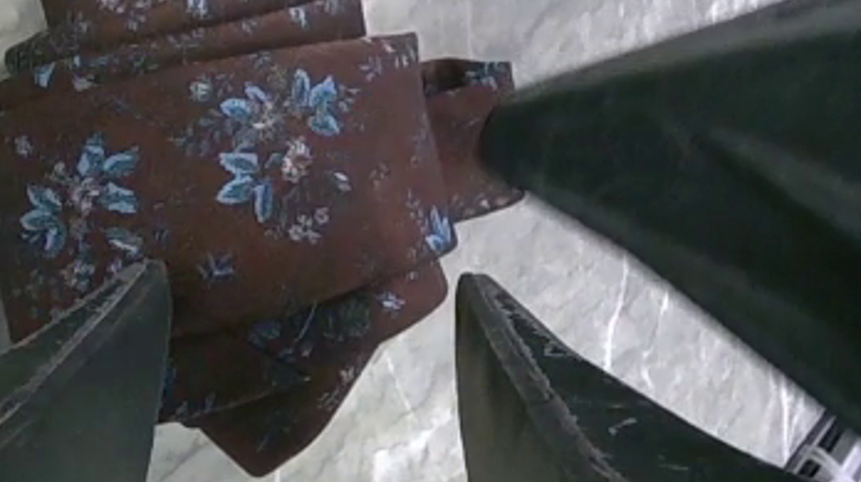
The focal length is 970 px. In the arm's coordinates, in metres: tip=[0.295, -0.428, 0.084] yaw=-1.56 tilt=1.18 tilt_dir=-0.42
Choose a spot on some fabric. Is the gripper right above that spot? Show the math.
Fabric: at (206, 119)
Going straight down, the gripper lands at: (269, 291)
Offset right in the image ≈ -0.011 m
Offset up in the image ≈ 0.027 m
Image right, in the arm's axes = (cos(yaw), sin(yaw)) = (cos(-1.56), sin(-1.56)) = (0.011, -1.000)
Image up, in the arm's axes = (-sin(yaw), cos(yaw)) = (1.000, 0.011)
Move = offset right · image right + offset up · image up = -0.011 · (0.011, -1.000) + 0.027 · (1.000, 0.011) = (0.027, 0.011) m
Goal = tip + move = (0.295, -0.428) + (0.027, 0.011) = (0.322, -0.417) m
Length of the move = √(0.027² + 0.011²) = 0.029 m
Lined up (within 0.02 m)? 0.029 ≥ 0.02, so no
